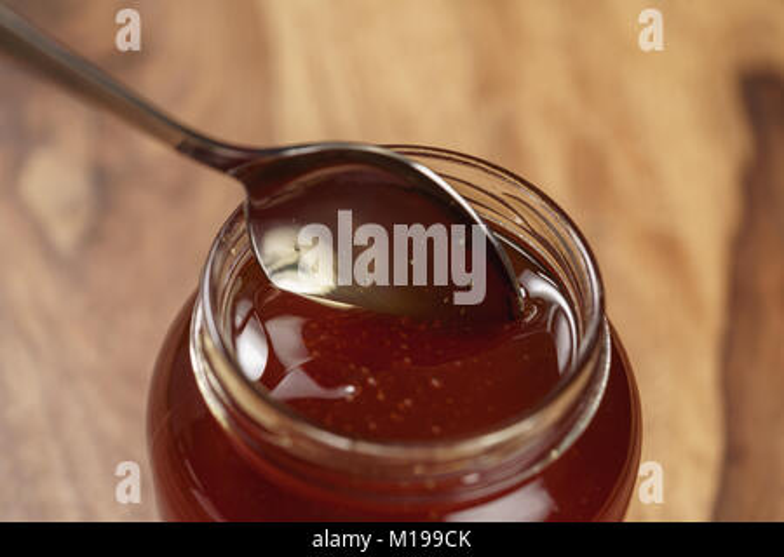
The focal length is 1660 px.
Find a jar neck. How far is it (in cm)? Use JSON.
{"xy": [389, 458], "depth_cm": 24.4}
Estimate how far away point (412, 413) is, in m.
0.260
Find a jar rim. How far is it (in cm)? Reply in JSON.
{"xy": [412, 451], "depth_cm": 24.3}
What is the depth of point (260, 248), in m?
0.277
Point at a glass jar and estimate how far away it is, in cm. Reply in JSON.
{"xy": [396, 477], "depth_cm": 24.7}
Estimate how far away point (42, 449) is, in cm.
34.4
